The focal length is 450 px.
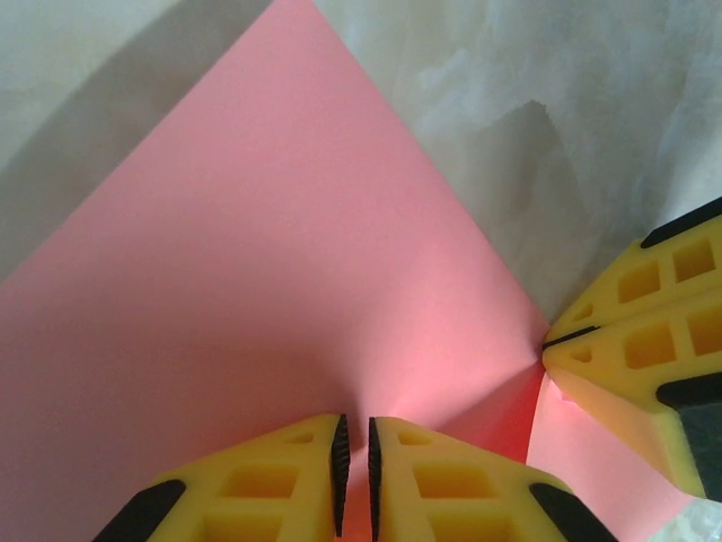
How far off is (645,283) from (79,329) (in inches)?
4.81

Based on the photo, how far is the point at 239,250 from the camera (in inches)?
3.03

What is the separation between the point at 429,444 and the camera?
76 millimetres

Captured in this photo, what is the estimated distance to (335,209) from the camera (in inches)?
3.32

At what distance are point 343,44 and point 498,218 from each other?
5.2cm

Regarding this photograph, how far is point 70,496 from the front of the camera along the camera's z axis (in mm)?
72

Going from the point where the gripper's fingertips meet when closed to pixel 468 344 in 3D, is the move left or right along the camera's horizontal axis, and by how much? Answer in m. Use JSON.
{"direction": "right", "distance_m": 0.027}

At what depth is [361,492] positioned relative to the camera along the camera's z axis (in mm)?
100

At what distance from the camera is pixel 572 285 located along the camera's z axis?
0.123 meters

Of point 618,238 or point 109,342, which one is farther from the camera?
point 618,238

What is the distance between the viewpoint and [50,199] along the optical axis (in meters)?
0.063

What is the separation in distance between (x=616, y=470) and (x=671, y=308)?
8.9 cm

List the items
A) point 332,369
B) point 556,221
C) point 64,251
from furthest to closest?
point 556,221
point 332,369
point 64,251

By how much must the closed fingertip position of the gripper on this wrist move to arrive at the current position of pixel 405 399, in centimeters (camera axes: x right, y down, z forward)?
(1.1, -0.6, 0.7)

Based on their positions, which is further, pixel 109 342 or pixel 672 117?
pixel 672 117

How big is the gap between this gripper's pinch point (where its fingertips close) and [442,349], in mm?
28

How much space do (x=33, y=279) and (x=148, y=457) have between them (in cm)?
3.5

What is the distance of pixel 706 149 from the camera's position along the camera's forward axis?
0.467 ft

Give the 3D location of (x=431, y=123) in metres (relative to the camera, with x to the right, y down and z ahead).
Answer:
(0.016, -0.031, 0.091)

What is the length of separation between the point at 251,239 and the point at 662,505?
0.197 metres

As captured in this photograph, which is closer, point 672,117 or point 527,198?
point 527,198

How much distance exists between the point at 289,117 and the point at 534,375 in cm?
9.3

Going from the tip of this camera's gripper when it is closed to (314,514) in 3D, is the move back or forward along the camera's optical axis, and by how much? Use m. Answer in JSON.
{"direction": "back", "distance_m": 0.037}

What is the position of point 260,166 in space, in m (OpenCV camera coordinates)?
(-0.016, -0.019, 0.076)

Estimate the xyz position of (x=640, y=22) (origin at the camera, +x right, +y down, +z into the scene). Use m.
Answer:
(0.076, -0.067, 0.116)

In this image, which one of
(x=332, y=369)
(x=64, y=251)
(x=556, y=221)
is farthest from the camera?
(x=556, y=221)

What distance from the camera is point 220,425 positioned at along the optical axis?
0.081m
